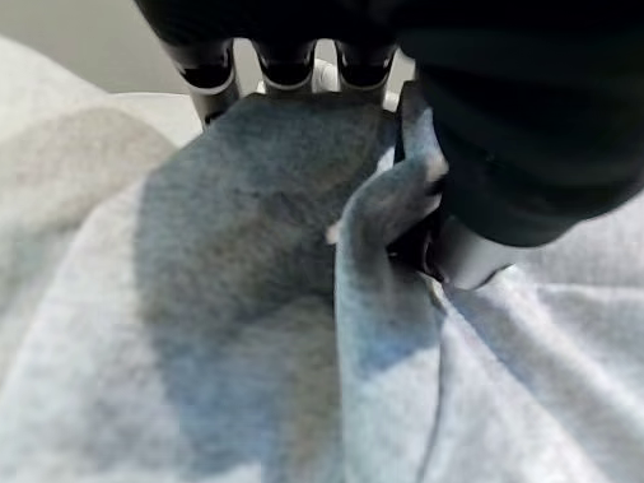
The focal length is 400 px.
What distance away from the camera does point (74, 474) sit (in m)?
0.08

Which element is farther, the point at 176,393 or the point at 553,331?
the point at 553,331

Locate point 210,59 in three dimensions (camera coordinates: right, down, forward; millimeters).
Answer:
(-30, -50, 113)

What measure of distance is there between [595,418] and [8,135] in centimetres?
19.5

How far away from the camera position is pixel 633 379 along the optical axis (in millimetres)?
107

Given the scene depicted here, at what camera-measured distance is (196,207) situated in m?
0.11

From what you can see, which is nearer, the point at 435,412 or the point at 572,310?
the point at 435,412

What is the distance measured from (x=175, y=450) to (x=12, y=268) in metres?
0.07

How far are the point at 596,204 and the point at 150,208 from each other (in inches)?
4.08

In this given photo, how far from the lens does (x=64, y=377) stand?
8.5cm

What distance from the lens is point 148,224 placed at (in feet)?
0.36

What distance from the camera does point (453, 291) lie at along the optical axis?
0.11 meters

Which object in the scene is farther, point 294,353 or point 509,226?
point 294,353

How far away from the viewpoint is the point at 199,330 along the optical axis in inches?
3.79

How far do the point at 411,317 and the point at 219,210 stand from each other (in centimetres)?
6.0

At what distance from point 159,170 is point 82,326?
49 millimetres

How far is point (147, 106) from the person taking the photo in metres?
0.17

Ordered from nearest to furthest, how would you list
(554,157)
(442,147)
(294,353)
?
(554,157), (442,147), (294,353)

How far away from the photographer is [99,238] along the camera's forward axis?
0.11 metres

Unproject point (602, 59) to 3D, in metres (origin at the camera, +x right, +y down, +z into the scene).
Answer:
(0.031, -0.020, 0.042)

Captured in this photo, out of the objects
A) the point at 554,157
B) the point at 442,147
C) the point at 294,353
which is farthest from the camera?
the point at 294,353

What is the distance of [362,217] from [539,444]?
6.8 cm

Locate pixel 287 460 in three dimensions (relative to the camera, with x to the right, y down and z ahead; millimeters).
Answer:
(-7, 44, 81)
